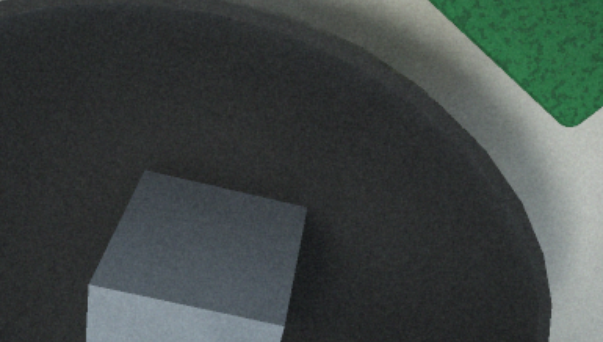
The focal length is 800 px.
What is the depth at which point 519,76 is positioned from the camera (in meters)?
0.149

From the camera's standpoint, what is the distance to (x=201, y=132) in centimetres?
21.0

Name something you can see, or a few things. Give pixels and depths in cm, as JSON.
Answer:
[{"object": "cube", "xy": [191, 305], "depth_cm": 18.3}, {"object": "bowl", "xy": [39, 176], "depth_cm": 22.3}]

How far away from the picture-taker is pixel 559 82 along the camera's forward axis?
0.489 ft

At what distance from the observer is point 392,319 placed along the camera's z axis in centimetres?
23.3

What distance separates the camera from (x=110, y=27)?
179mm

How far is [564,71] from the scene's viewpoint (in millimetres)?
148

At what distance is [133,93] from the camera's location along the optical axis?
0.671ft
